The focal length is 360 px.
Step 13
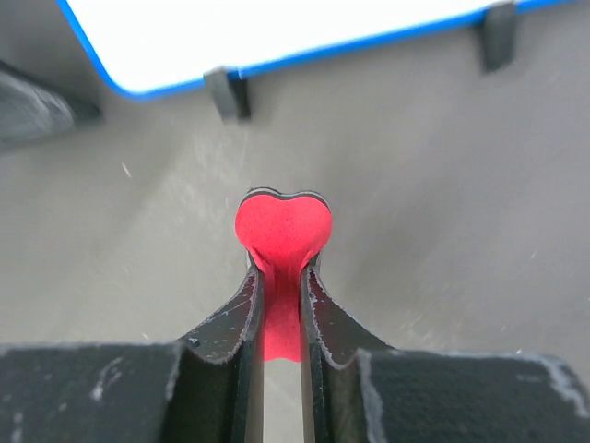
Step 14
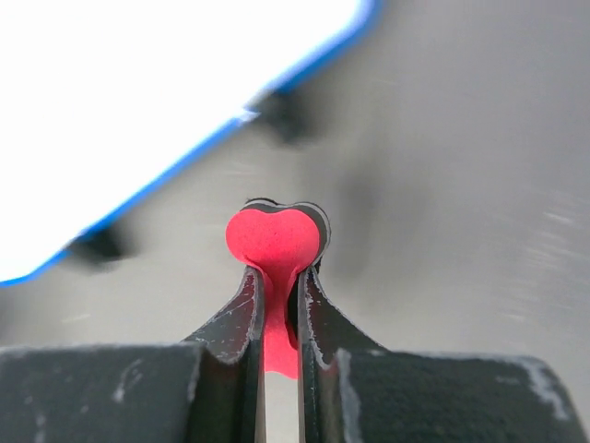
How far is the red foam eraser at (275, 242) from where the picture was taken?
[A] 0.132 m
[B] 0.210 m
A

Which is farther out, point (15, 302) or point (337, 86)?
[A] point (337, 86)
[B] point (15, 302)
B

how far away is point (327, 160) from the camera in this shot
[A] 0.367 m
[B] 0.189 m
B

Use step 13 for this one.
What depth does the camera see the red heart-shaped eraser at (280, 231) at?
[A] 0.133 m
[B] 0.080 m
A

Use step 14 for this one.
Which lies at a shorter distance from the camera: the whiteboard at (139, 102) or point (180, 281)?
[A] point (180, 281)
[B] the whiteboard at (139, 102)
B

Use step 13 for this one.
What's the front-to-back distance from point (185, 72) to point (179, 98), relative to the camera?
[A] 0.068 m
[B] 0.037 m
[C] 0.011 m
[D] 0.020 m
B

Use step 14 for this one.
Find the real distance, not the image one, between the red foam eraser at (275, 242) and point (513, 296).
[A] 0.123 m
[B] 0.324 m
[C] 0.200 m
A

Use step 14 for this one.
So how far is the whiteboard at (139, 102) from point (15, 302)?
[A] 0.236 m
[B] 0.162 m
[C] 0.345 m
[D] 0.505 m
A

